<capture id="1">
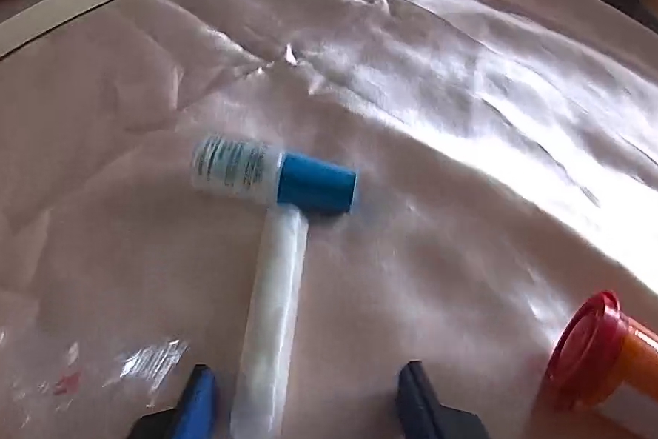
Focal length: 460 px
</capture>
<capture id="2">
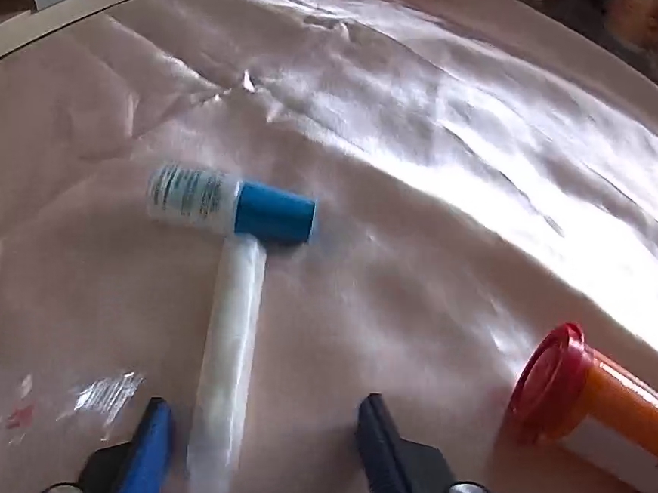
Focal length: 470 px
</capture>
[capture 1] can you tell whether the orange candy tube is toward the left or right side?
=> right
